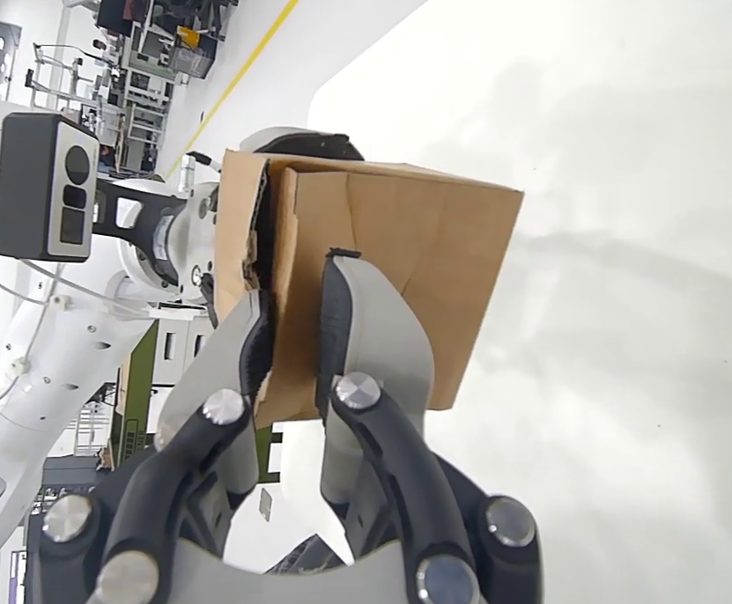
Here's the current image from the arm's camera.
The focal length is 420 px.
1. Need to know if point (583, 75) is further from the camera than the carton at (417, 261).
yes
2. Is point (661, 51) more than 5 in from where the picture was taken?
yes
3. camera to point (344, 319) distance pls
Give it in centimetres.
around 10.7 cm
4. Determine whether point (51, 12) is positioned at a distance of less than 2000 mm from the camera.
no
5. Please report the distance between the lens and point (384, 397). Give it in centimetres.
around 8.6 cm
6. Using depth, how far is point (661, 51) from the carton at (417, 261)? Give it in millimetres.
around 229 mm
